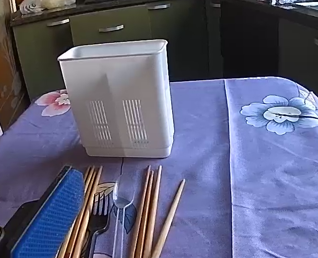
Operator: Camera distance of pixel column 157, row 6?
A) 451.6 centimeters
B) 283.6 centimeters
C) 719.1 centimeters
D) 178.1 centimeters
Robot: D
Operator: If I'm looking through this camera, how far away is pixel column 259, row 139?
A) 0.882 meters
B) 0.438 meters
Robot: B
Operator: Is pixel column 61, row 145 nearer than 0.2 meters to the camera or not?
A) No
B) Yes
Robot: A
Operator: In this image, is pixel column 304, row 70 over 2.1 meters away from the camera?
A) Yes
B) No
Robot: B
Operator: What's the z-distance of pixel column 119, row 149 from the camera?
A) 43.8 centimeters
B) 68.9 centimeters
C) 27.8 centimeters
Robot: A
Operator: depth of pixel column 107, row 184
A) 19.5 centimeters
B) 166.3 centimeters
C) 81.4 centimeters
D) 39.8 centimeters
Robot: D
